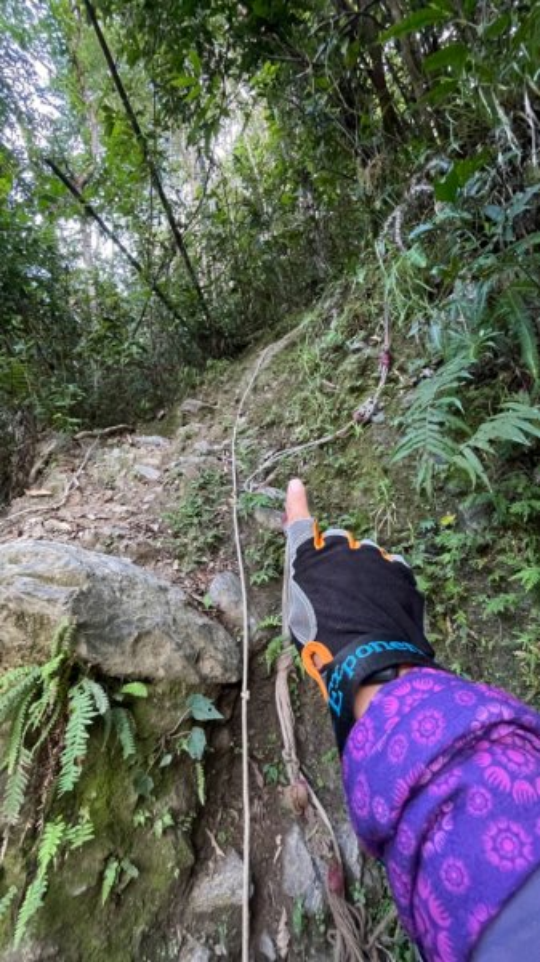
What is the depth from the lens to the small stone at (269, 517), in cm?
62.0
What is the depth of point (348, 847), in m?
0.40
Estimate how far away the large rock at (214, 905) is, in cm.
37.4
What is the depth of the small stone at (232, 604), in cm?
55.0
